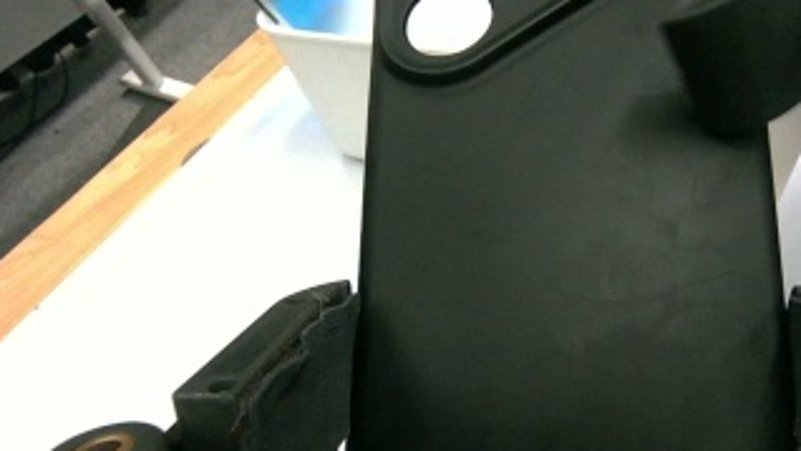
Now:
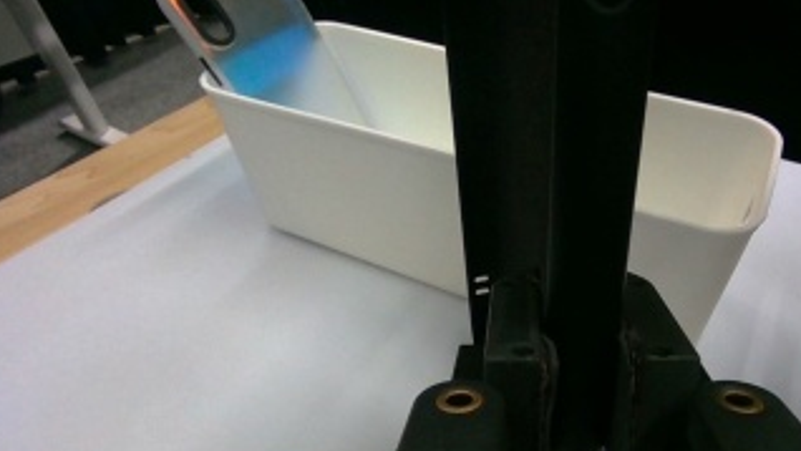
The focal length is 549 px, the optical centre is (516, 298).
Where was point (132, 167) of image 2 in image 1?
[207, 116]
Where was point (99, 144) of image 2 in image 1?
[164, 98]
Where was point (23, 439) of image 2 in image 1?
[184, 367]
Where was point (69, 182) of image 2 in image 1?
[156, 139]
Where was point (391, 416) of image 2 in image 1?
hidden
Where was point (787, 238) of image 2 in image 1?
out of view
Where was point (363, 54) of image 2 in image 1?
out of view
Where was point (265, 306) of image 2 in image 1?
[353, 231]
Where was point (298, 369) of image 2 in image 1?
hidden
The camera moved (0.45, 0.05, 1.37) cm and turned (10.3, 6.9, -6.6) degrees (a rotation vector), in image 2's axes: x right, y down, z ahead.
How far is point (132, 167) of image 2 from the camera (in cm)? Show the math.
Match in image 1: (207, 116)
Lens distortion: small
With the camera's turn undone = (207, 116) rotated by (-10.3, -6.9, 6.6) degrees = (150, 173)
Shift in x = 150 - 132 = 18 px
Pixels from centre = 150 - 516 = -366 px
Depth = (focal length * move right - pixels from centre * move ahead) / shift = (549 * 0.45 - (-366) * 1.37) / 18 = (247.05 - (-501.42)) / 18 = 748.47 / 18 = 41.6 cm
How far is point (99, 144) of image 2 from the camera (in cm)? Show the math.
Match in image 1: (164, 98)
Lens distortion: small
With the camera's turn undone = (164, 98) rotated by (-10.3, -6.9, 6.6) degrees = (108, 149)
Shift in x = 108 - 99 = 9 px, too small to triangulate
Depth by eye ≈ 153.6 cm
